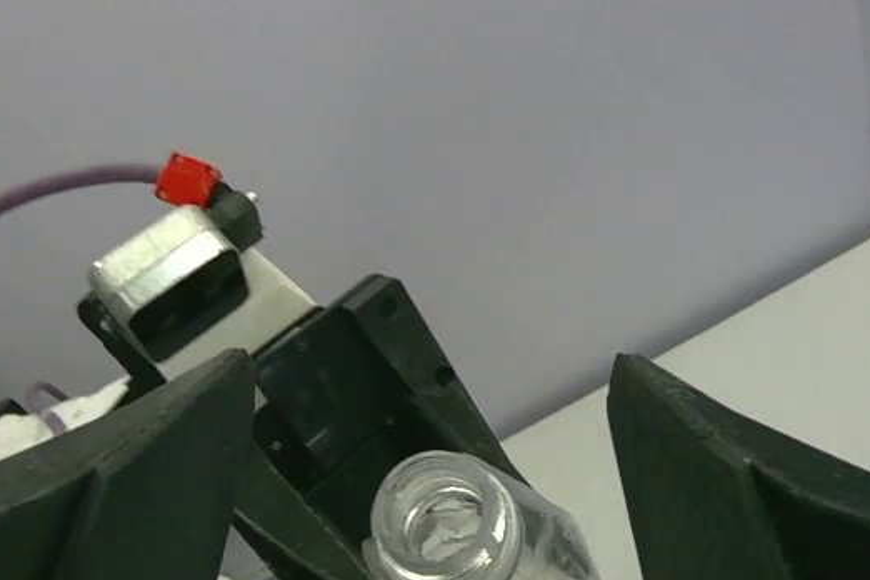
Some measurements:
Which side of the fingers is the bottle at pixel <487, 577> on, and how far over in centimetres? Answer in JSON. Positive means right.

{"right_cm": 1.2}

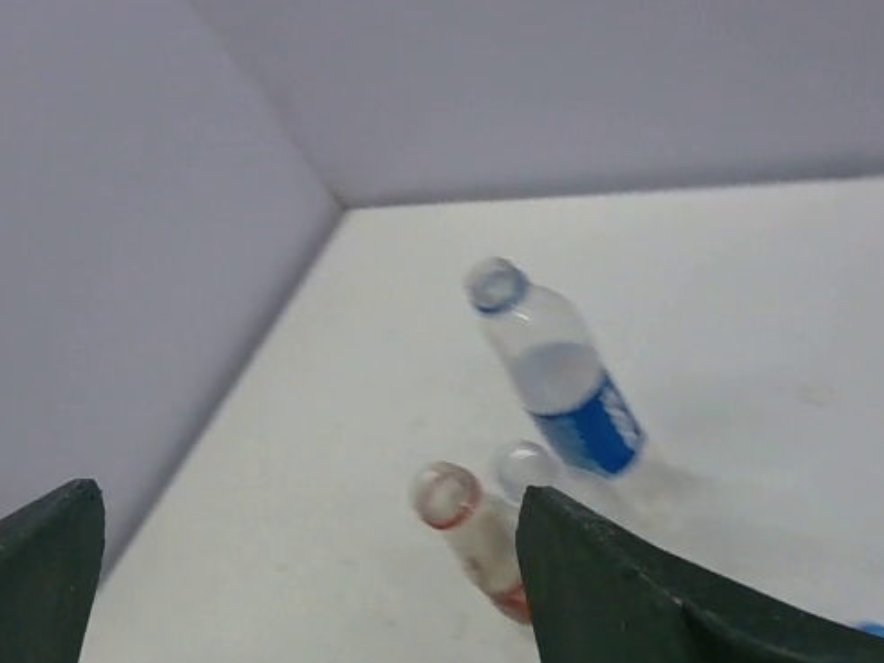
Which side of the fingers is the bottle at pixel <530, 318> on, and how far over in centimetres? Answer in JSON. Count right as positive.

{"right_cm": 11.5}

